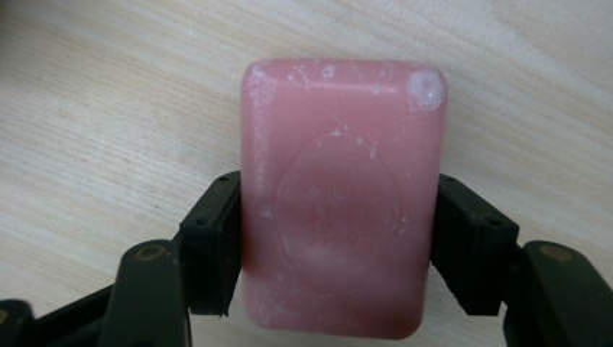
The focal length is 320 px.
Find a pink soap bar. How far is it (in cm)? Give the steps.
Pixel: (343, 117)
Endpoints: (242, 195), (434, 200)
Size in pixels = sqrt((434 - 242)^2 + (200 - 195)^2) = 192 px
True size ≈ 4.8 cm
Depth = focal length * true size / size in pixels = 320 * 4.8 / 192 = 8.0 cm
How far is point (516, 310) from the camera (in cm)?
6.6
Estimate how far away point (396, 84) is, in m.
0.071
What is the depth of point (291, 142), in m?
0.075
